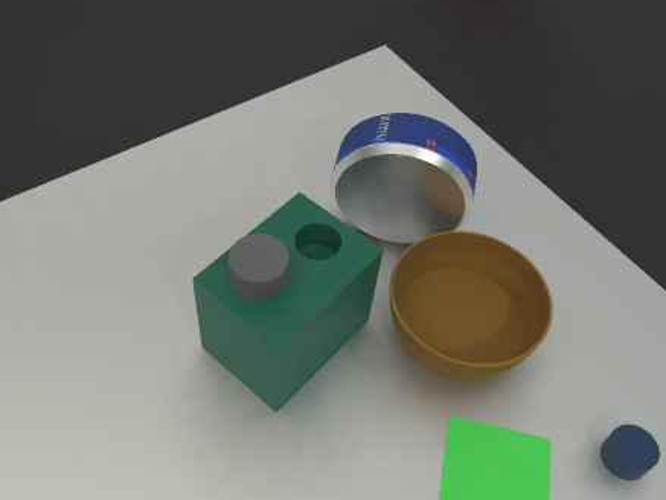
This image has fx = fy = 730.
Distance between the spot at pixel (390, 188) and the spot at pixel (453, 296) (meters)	0.075
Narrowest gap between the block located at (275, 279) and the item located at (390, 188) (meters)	0.035
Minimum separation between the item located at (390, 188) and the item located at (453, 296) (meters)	0.006
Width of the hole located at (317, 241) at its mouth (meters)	0.024
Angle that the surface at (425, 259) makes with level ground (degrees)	76
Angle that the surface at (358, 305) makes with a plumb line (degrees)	0
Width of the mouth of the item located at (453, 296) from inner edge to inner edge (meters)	0.086
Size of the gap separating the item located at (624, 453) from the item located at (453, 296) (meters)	0.055
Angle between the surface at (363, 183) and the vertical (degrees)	0
